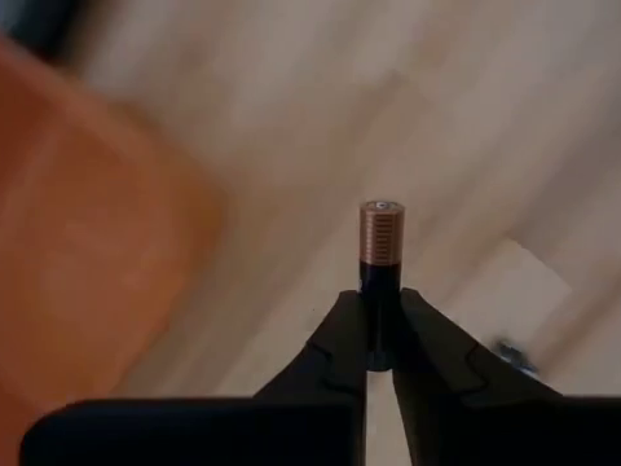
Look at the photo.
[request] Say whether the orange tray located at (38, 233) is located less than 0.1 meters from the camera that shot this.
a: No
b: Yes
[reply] a: No
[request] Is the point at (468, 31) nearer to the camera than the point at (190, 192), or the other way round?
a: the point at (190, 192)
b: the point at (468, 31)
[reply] b: the point at (468, 31)
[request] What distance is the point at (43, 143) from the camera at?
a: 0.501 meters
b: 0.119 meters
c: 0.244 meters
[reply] c: 0.244 meters
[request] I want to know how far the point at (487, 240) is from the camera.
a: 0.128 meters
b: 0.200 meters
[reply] b: 0.200 meters
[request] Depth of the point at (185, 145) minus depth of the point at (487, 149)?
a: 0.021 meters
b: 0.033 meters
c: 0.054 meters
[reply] b: 0.033 meters
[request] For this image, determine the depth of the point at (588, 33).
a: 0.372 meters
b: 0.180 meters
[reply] b: 0.180 meters
